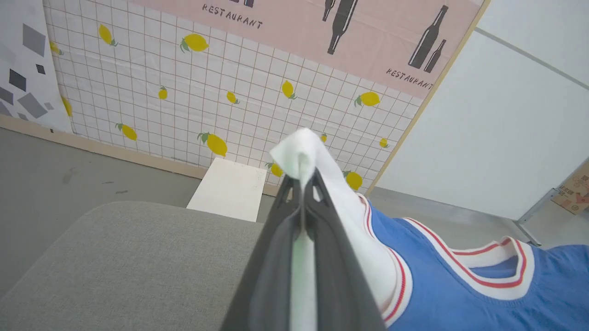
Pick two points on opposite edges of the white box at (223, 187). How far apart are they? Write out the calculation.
Physical span ≈ 21.7 cm
Edge pixels: (200, 182), (261, 196)
Span in pixels = √((261 − 200)² + (196 − 182)²) = 63 px
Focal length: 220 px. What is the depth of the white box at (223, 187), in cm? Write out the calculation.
Distance = focal length × physical span ÷ span in pixels = 220 × 21.7 ÷ 63 = 75.8 cm
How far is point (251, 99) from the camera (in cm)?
77.2
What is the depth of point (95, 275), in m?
0.30
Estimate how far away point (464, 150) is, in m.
1.09
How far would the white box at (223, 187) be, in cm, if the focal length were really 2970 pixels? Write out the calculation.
Distance = focal length × physical span ÷ span in pixels = 2970 × 21.7 ÷ 63 = 1023.0 cm
